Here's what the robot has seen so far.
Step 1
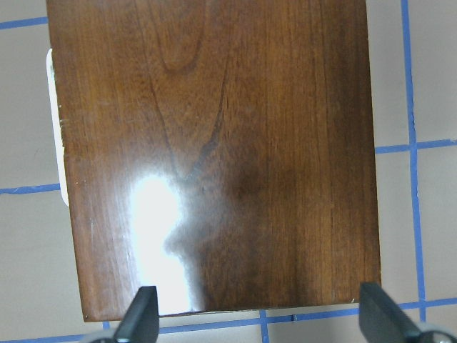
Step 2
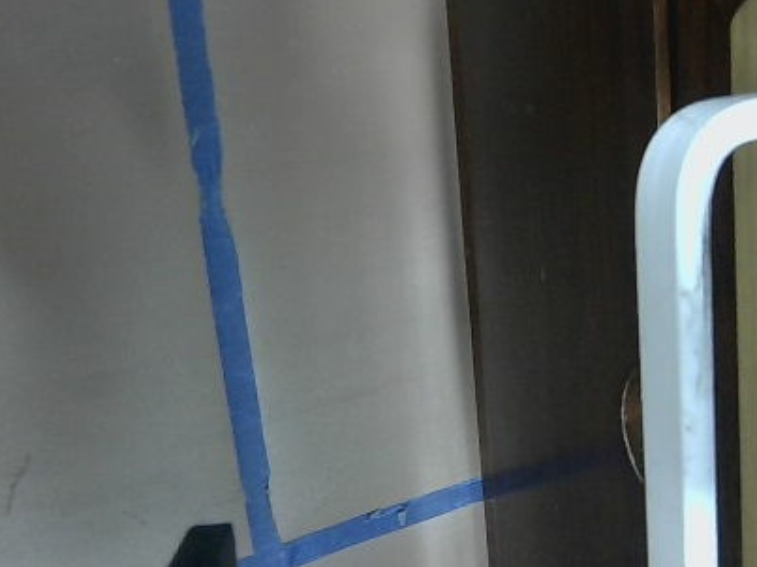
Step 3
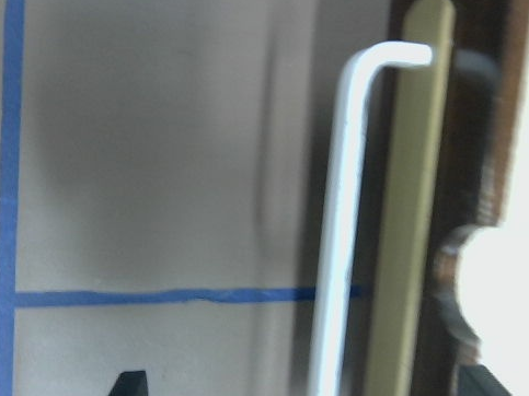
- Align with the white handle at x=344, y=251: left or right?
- Right
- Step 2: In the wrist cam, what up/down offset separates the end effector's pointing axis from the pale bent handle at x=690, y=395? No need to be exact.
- Up: 3 cm
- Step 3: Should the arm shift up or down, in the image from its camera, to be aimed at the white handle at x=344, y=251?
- Up
